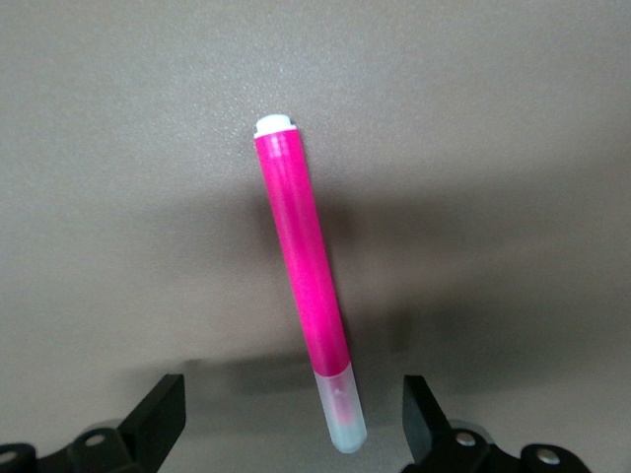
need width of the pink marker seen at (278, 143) 15mm
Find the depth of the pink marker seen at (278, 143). 126mm
